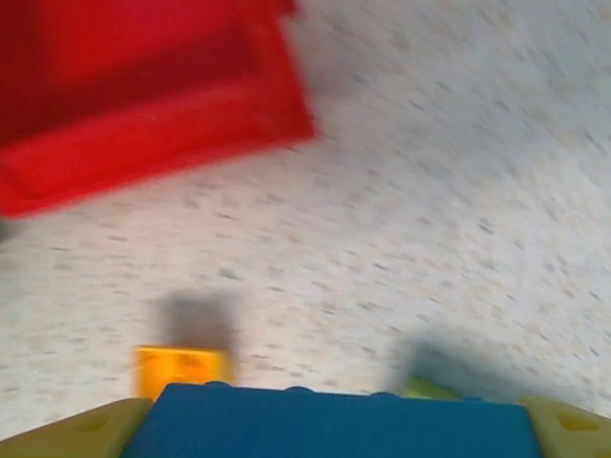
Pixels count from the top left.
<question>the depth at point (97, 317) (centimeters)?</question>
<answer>21.6</answer>
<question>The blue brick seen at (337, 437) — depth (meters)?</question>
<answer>0.073</answer>
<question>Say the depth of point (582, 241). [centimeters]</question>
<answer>17.8</answer>
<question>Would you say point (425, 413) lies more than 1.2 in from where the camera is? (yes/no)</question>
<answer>Yes.</answer>
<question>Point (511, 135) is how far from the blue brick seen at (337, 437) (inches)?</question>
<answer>5.7</answer>
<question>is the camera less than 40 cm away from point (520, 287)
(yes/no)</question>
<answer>Yes.</answer>
